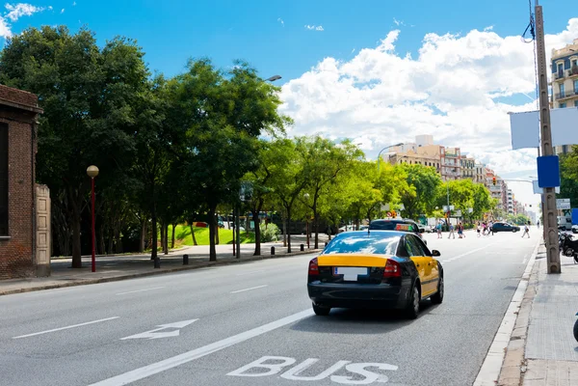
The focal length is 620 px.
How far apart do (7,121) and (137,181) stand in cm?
743

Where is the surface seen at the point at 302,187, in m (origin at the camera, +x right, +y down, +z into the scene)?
(0.92, -0.38, 44.16)

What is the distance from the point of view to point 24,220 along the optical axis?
22531 mm

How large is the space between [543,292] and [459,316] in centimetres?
359

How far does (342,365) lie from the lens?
22.9 feet

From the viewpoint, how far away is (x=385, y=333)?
9094 mm

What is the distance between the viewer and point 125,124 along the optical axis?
2862 cm

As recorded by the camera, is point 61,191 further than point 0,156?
Yes

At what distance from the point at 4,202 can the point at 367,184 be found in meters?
37.2

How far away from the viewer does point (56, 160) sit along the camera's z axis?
28.6 m

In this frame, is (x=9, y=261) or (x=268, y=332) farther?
(x=9, y=261)

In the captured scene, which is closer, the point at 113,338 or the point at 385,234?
the point at 113,338

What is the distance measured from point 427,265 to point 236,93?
930 inches

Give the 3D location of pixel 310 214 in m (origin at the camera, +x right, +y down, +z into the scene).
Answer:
(1.86, 1.86, 53.34)

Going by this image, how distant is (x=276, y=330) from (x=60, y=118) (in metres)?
20.6

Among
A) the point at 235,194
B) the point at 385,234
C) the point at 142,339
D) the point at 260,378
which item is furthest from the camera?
the point at 235,194

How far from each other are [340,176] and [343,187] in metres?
1.95

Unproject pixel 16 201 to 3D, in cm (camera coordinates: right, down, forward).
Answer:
(-976, 29, 2231)

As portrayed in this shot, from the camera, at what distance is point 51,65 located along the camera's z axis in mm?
28891

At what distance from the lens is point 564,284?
15.2 m

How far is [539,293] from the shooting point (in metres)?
13.3

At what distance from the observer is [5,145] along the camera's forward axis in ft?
72.8

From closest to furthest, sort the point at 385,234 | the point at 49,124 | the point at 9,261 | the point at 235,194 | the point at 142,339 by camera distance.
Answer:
the point at 142,339, the point at 385,234, the point at 9,261, the point at 49,124, the point at 235,194
